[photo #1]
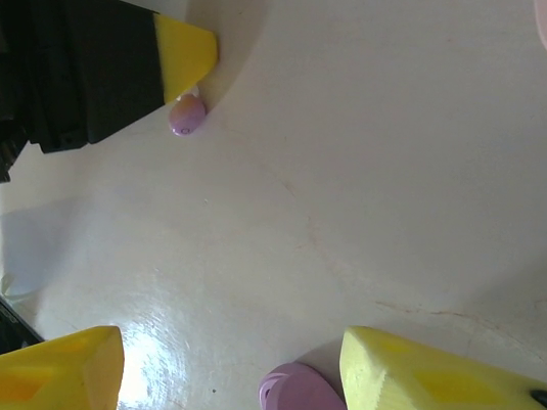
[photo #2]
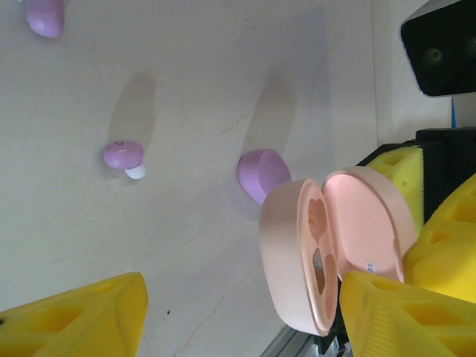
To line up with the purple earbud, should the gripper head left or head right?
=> left
